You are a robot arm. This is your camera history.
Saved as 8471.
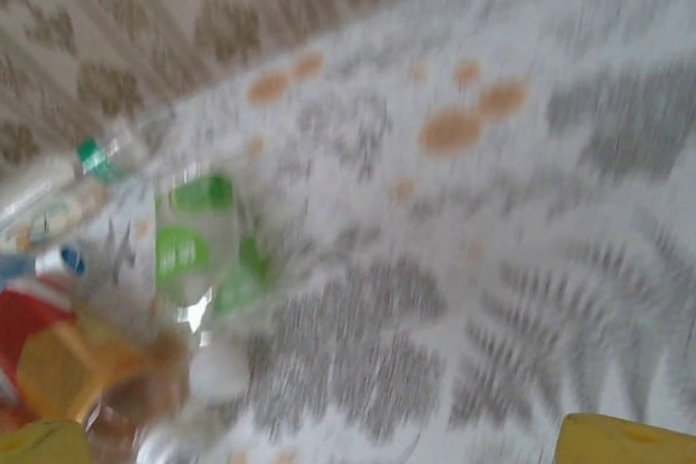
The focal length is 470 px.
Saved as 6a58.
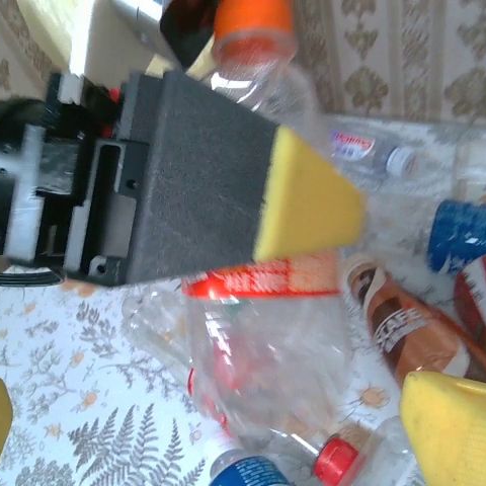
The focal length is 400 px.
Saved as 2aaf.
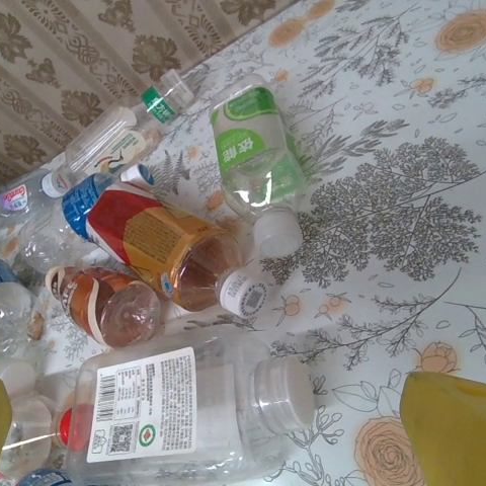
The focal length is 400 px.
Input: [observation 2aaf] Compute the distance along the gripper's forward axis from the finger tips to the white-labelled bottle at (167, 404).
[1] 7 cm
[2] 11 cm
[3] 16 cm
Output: 2
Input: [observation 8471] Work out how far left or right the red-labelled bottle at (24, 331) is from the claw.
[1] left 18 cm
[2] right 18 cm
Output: 1
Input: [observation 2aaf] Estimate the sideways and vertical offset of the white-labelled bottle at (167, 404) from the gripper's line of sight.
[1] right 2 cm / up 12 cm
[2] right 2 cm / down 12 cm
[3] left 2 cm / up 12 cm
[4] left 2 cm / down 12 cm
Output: 4
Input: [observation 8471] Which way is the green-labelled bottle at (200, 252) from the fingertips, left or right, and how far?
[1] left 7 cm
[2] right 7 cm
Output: 1
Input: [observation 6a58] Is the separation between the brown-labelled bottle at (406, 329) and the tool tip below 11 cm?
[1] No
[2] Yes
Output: 1
